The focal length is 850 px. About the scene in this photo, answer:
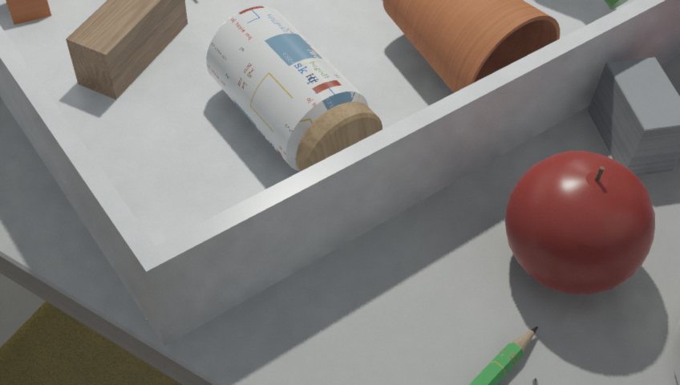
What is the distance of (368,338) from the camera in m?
0.483

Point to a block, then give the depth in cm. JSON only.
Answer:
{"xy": [638, 115], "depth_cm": 53.8}

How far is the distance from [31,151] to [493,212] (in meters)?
0.303

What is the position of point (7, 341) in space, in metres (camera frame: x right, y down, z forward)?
(-0.579, 0.259, 1.488)

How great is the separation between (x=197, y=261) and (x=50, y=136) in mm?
120

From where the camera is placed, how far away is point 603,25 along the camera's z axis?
54.8 centimetres

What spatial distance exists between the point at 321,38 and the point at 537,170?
0.733 feet

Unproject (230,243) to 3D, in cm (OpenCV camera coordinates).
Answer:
(-5.7, 2.7, 44.5)

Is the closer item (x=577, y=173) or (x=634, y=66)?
(x=577, y=173)

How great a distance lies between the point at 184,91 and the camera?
1.954ft

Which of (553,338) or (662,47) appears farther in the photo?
(662,47)

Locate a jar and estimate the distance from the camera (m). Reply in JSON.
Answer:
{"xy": [288, 88], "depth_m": 0.517}

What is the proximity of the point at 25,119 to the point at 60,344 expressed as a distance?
3.421 ft

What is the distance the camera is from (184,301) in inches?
17.93

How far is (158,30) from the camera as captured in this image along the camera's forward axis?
60.5 centimetres

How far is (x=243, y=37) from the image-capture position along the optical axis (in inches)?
21.40

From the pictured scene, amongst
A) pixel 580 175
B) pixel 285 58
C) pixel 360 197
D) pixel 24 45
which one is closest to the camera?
pixel 580 175

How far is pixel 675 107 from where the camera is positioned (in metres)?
0.545

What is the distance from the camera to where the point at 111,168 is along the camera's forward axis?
1.802 ft
